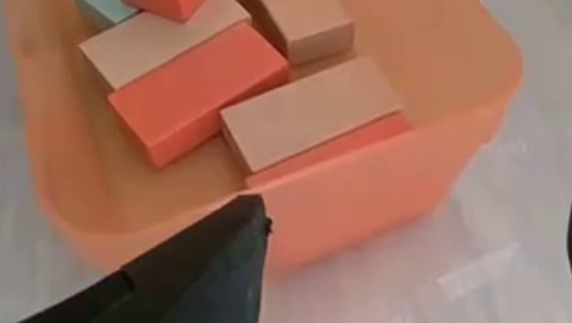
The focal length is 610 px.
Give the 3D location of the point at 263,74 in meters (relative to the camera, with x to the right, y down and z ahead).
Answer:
(-0.008, -0.032, 0.222)

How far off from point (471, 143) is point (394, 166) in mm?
26

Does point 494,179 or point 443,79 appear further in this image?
point 494,179

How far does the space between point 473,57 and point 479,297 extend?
76 mm

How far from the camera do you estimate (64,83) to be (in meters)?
0.209

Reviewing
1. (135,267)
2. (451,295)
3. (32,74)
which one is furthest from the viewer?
(451,295)

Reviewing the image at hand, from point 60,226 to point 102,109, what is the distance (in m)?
0.104

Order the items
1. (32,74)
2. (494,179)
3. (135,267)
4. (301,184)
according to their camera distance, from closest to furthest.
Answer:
(135,267) < (301,184) < (32,74) < (494,179)

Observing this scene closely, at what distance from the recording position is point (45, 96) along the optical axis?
0.576 ft

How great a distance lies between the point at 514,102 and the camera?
236 mm

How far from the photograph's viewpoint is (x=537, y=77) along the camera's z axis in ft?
0.798

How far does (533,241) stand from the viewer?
0.663ft

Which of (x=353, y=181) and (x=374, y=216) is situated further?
(x=374, y=216)

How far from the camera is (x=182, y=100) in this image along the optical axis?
8.55 inches

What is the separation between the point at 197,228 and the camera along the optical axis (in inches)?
3.70

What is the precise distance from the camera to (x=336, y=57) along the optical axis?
0.799 feet

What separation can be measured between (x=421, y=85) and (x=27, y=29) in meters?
0.125

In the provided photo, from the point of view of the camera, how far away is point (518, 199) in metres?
0.211

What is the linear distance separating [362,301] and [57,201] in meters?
0.097

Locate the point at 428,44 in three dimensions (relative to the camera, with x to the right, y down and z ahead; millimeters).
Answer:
(48, -39, 199)

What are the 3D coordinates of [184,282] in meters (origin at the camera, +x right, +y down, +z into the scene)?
(-0.012, 0.014, 0.075)

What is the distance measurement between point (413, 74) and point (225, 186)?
77mm

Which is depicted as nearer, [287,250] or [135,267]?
[135,267]
